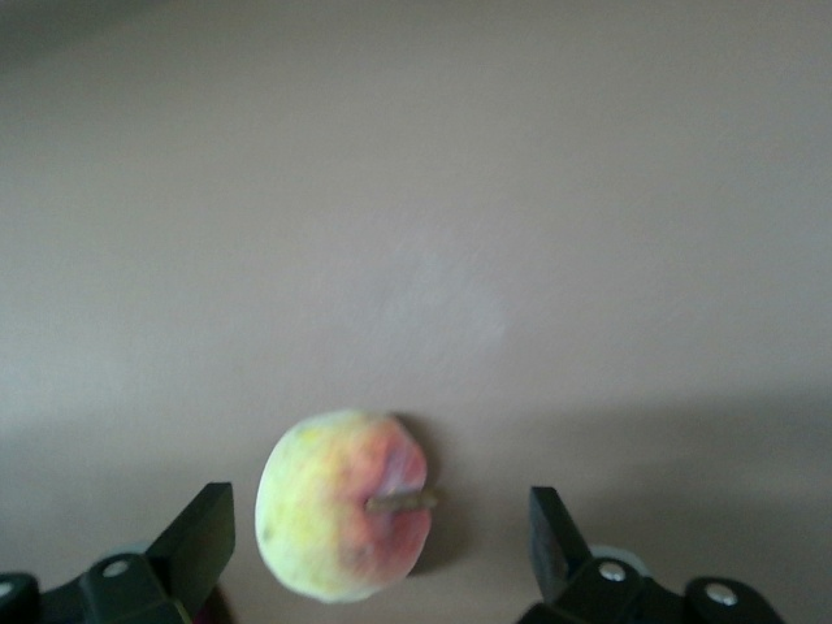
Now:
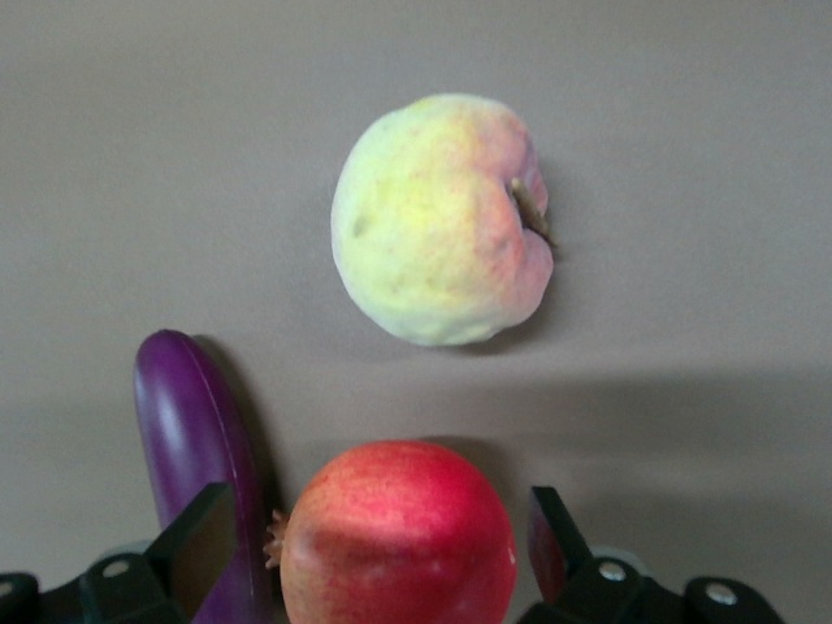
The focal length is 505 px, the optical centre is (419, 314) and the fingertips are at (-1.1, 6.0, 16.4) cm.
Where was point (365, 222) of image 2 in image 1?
[270, 532]
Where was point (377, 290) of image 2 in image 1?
[284, 576]
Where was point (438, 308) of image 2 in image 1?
[325, 592]
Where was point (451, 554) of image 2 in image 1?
out of view
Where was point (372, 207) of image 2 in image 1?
[273, 522]
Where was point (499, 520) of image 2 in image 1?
out of view
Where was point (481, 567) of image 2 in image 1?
out of view
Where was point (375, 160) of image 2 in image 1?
[275, 484]
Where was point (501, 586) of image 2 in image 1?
out of view
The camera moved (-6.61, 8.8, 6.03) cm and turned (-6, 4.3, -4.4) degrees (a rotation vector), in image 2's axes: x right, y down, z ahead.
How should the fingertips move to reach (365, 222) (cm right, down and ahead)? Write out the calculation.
Same point in image 1: (270, 532)
Lens distortion: small
Without the rotation = (270, 532) rotated by (6, -4.3, 4.4) degrees = (220, 463)
Disparity in y = 463 − 222 = 241 px
Pixels from centre = 463 − 314 = 149 px
Depth = (focal length × move down − pixels from centre × move ahead) / disparity = (505 × 8.8 − 149 × 6.03) / 241 = (4444 − 898.47) / 241 = 3545.53 / 241 = 14.7 cm
Right of the camera = (x − centre x) × depth / focal length = (365 − 419) × 14.7 / 505 = -1.6 cm
Down from the camera = (y − centre y) × depth / focal length = (222 − 314) × 14.7 / 505 = -2.7 cm
From the fingertips = (right, down, depth) − fingertips = (-1.6, -2.7, 14.7) − (-1.1, 6.0, 16.4) = (-0.5, -8.7, -1.7) cm
Is that point where the fingertips would close? no
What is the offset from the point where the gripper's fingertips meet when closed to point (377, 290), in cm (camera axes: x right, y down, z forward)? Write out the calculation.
Same point in image 1: (284, 576)
Lens distortion: small
Without the rotation = (284, 576) rotated by (6, -4.3, 4.4) degrees = (232, 505)
Disparity in y = 505 − 290 = 215 px
Pixels from centre = 505 − 314 = 191 px
Depth = (focal length × move down − pixels from centre × move ahead) / disparity = (505 × 8.8 − 191 × 6.03) / 215 = (4444 − 1151.73) / 215 = 3292.27 / 215 = 15.3 cm
Right of the camera = (x − centre x) × depth / focal length = (377 − 419) × 15.3 / 505 = -1.3 cm
Down from the camera = (y − centre y) × depth / focal length = (290 − 314) × 15.3 / 505 = -0.7 cm
From the fingertips = (right, down, depth) − fingertips = (-1.3, -0.7, 15.3) − (-1.1, 6.0, 16.4) = (-0.2, -6.7, -1.1) cm
Is that point where the fingertips would close? no
